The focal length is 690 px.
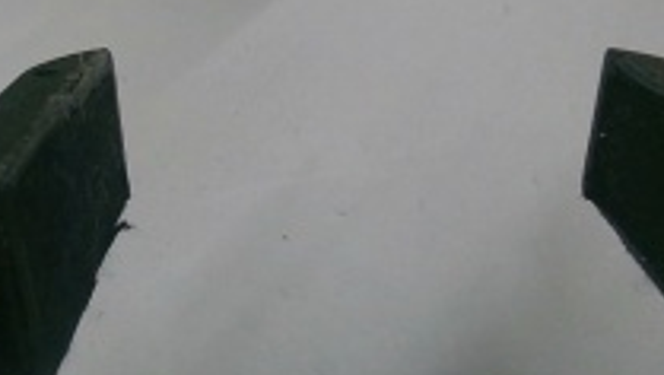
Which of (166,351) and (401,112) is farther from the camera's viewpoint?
(401,112)

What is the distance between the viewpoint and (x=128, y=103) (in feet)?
0.702

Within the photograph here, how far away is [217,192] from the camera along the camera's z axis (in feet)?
0.597

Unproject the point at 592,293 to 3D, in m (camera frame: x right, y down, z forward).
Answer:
(0.052, 0.021, 0.140)

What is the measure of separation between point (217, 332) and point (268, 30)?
4.06 inches

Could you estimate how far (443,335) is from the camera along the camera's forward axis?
0.143 m

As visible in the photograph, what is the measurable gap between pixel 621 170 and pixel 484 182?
2.46 inches

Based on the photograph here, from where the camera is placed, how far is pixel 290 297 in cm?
15.8

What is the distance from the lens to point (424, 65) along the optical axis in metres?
0.191

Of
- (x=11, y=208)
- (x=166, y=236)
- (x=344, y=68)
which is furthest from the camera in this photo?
(x=344, y=68)

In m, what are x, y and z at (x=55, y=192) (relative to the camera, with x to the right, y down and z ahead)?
(-0.035, 0.001, 0.087)

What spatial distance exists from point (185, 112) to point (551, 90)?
104 mm

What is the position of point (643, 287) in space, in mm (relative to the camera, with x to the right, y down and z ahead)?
(62, 20, 139)

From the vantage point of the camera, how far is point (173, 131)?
0.659 ft

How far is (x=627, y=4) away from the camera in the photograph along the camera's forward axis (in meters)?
0.186

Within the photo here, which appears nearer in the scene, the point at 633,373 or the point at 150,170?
the point at 633,373

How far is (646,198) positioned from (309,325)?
0.080m

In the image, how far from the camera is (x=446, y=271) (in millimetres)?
152

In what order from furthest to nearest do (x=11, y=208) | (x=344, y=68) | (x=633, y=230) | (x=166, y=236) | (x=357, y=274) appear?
1. (x=344, y=68)
2. (x=166, y=236)
3. (x=357, y=274)
4. (x=633, y=230)
5. (x=11, y=208)

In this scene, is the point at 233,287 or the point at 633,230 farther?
the point at 233,287

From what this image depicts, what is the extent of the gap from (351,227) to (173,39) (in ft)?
0.341

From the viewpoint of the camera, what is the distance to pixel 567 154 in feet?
0.531
